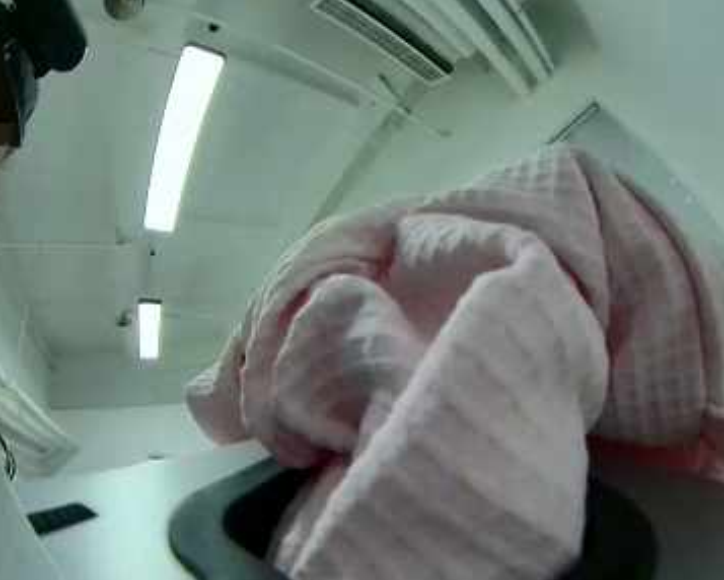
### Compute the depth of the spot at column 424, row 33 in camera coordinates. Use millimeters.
1292 mm

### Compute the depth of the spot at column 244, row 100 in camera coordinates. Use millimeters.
1831 mm

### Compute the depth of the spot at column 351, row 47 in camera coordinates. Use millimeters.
1774 mm

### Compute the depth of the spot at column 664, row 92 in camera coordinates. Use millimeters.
905 mm

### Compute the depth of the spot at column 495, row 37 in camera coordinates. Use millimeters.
1261 mm

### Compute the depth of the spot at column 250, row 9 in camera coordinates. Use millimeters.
1340 mm

